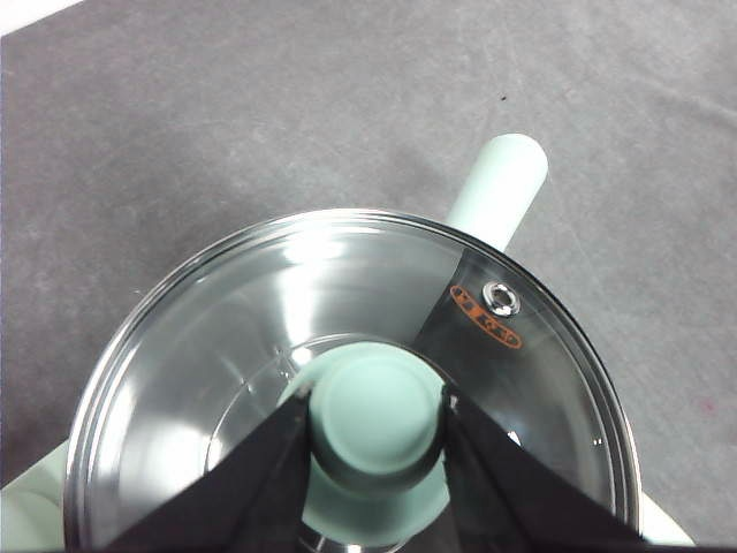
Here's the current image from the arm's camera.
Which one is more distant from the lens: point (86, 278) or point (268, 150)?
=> point (268, 150)
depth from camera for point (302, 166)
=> ~36.6 cm
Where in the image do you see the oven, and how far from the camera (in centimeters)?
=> not visible
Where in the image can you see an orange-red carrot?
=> orange-red carrot not visible
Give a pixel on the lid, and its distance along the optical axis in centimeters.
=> (346, 334), 18.4 cm
